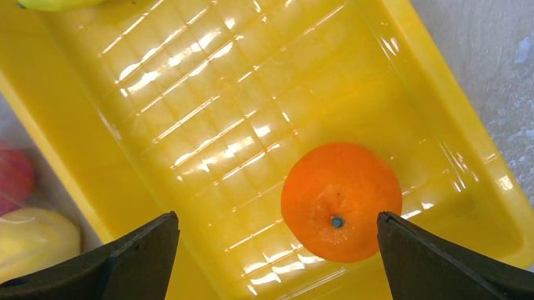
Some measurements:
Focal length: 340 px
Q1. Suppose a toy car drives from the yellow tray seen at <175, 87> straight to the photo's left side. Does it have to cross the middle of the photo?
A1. no

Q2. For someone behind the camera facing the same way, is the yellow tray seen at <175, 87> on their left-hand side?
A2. yes

